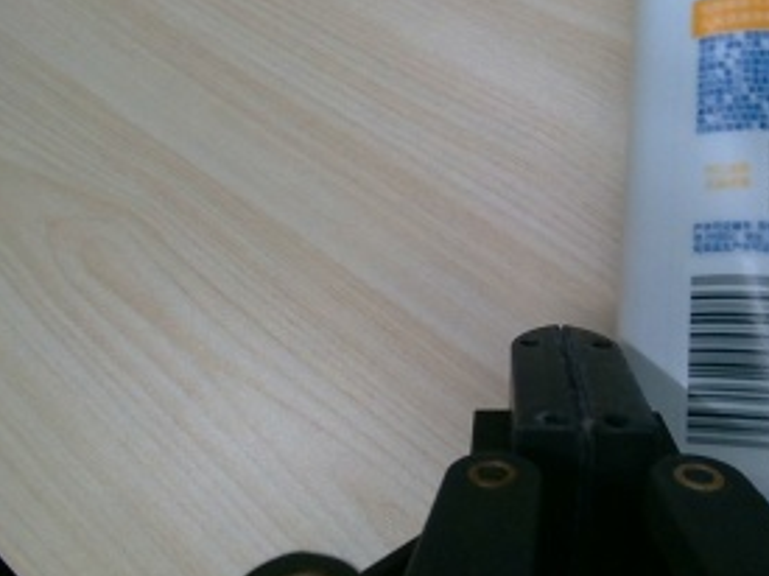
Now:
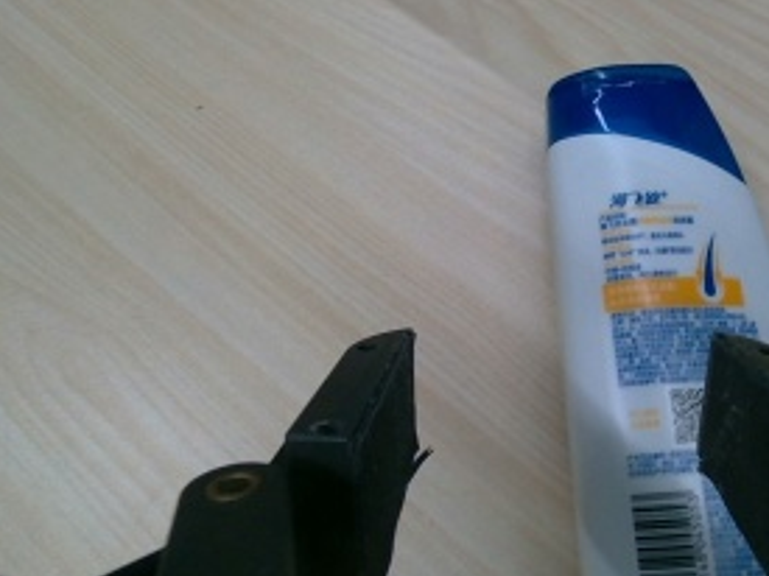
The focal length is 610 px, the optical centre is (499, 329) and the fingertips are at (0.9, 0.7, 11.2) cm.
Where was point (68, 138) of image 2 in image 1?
[74, 11]
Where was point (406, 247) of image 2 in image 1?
[459, 68]
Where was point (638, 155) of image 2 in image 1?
out of view
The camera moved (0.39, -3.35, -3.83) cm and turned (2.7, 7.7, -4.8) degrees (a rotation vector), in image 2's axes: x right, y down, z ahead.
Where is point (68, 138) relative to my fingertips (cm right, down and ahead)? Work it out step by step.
Match in image 1: (74, 11)
Lens distortion: small
With the camera's turn undone = (74, 11) rotated by (-2.7, -7.7, 4.8) degrees = (-16, -26)
Disparity in y = -26 - 138 = -164 px
Pixels from centre = -26 - 329 = -355 px
Depth = (focal length * move down - pixels from centre * move ahead) / disparity = (610 * (-3.35) - (-355) * (-3.83)) / (-164) = (-2043.5 - 1359.65) / (-164) = -3403.15 / (-164) = 20.8 cm
Right of the camera: about -14.9 cm
Down from the camera: about -6.6 cm
Offset = (right, down, depth) - fingertips = (-14.9, -6.6, 20.8) - (0.9, 0.7, 11.2) = (-15.8, -7.3, 9.6) cm
Between the fingers? no
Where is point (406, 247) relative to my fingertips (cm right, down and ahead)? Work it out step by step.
Match in image 1: (459, 68)
Lens distortion: small
With the camera's turn undone = (459, 68) rotated by (-2.7, -7.7, 4.8) degrees = (398, 92)
Disparity in y = 92 - 247 = -155 px
Pixels from centre = 92 - 329 = -237 px
Depth = (focal length * move down - pixels from centre * move ahead) / disparity = (610 * (-3.35) - (-237) * (-3.83)) / (-155) = (-2043.5 - 907.71) / (-155) = -2951.21 / (-155) = 19.0 cm
Right of the camera = (x - centre x) * depth / focal length = (406 - 499) * 19.0 / 610 = -2.9 cm
Down from the camera = (y - centre y) * depth / focal length = (247 - 329) * 19.0 / 610 = -2.6 cm
Offset = (right, down, depth) - fingertips = (-2.9, -2.6, 19.0) - (0.9, 0.7, 11.2) = (-3.8, -3.3, 7.8) cm
Between the fingers? no
